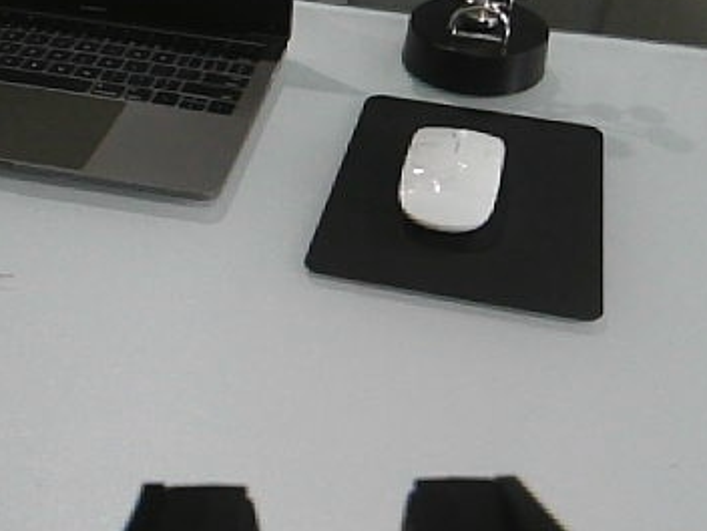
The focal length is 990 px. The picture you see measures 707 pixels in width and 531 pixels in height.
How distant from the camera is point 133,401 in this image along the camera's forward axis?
1.510ft

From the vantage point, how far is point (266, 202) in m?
0.596

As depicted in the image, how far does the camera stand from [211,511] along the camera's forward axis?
0.341ft

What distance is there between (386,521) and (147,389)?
13.2cm

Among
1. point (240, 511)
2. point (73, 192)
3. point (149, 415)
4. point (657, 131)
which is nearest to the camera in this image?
point (240, 511)

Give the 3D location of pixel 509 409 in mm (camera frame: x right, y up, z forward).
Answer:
(74, -69, 476)

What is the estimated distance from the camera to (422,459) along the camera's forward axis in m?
0.446

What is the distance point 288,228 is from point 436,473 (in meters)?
0.200

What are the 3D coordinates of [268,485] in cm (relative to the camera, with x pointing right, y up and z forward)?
(-3.7, -9.6, 42.8)

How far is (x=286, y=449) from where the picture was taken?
44.5 centimetres

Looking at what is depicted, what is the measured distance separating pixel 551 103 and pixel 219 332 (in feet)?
1.101

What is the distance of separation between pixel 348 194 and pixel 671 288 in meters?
0.193

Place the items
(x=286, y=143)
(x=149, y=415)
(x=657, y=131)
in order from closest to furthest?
(x=149, y=415), (x=286, y=143), (x=657, y=131)

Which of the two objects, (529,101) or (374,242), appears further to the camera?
(529,101)

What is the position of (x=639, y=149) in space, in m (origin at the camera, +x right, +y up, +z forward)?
(0.191, 0.077, 0.675)

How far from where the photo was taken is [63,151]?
60.3 cm

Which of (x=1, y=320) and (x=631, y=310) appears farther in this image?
(x=631, y=310)

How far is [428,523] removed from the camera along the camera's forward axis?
0.348ft

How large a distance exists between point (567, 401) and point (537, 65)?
1.057 ft

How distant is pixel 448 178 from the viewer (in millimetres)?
589

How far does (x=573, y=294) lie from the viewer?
0.544m

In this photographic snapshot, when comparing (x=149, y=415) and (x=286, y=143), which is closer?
(x=149, y=415)

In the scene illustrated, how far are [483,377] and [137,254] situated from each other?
0.202m
